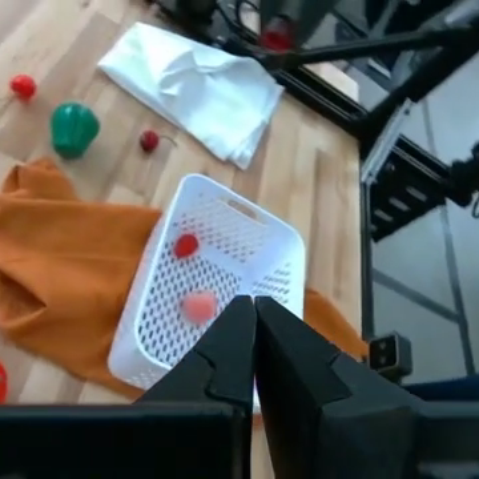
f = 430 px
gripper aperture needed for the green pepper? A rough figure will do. 47 mm.
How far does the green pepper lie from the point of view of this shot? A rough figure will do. 436 mm.
